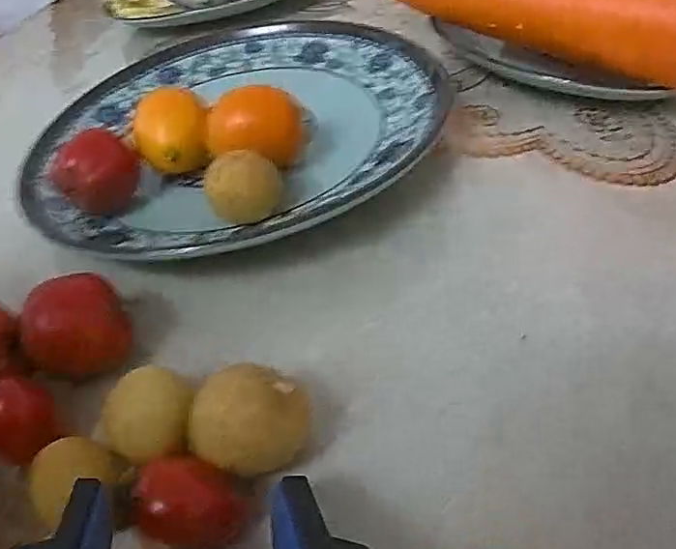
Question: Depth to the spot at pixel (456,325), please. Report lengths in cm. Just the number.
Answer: 16.2

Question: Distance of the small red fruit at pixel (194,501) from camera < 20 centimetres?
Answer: yes

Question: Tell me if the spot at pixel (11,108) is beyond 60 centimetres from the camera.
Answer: no

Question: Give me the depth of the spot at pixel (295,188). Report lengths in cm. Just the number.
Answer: 20.4

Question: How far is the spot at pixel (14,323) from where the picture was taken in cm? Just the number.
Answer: 14.8

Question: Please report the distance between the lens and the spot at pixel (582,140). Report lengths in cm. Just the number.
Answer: 22.0

